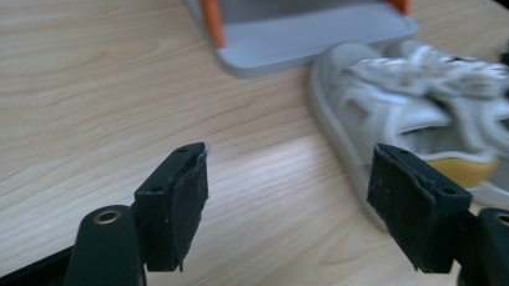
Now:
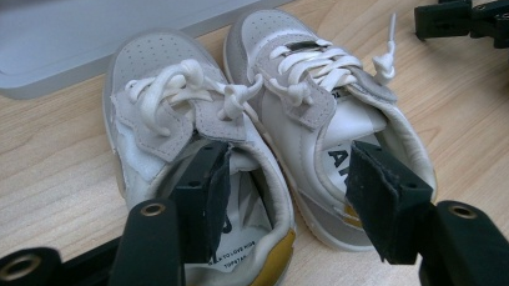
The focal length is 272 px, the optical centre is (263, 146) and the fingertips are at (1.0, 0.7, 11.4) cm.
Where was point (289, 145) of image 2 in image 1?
[466, 111]
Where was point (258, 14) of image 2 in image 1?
[410, 41]
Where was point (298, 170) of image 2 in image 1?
[474, 128]
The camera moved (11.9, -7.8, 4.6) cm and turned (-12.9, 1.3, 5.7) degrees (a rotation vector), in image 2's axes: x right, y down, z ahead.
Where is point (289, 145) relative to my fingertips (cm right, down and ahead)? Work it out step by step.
In image 1: (466, 111)
Lens distortion: small
Corrected for the turn = (466, 111) rotated by (12.9, -1.3, -5.7) degrees = (462, 26)
Disparity in x = 462 - 289 = 173 px
Pixels from centre = 462 - 263 = 199 px
Depth = (focal length * move right - pixels from centre * move ahead) / disparity = (272 * 11.9 - 199 * 4.6) / 173 = (3236.8 - 915.4) / 173 = 2321.4 / 173 = 13.4 cm
Right of the camera = (x - centre x) * depth / focal length = (289 - 263) * 13.4 / 272 = 1.3 cm
Down from the camera = (y - centre y) * depth / focal length = (145 - 146) * 13.4 / 272 = 0.0 cm
Offset = (right, down, depth) - fingertips = (1.3, 0.0, 13.4) - (1.0, 0.7, 11.4) = (0.3, -0.7, 2.0) cm
Would the fingertips close on that exact spot? no
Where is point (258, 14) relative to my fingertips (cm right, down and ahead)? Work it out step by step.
In image 1: (410, 41)
Lens distortion: small
Corrected for the turn = (410, 41) rotated by (12.9, -1.3, -5.7) degrees = (405, -52)
Disparity in x = 405 - 258 = 147 px
Pixels from centre = 405 - 263 = 142 px
Depth = (focal length * move right - pixels from centre * move ahead) / disparity = (272 * 11.9 - 142 * 4.6) / 147 = (3236.8 - 653.2) / 147 = 2583.6 / 147 = 17.6 cm
Right of the camera = (x - centre x) * depth / focal length = (258 - 263) * 17.6 / 272 = -0.3 cm
Down from the camera = (y - centre y) * depth / focal length = (14 - 146) * 17.6 / 272 = -8.5 cm
Offset = (right, down, depth) - fingertips = (-0.3, -8.5, 17.6) - (1.0, 0.7, 11.4) = (-1.3, -9.2, 6.2) cm
Would the fingertips close on that exact spot? no
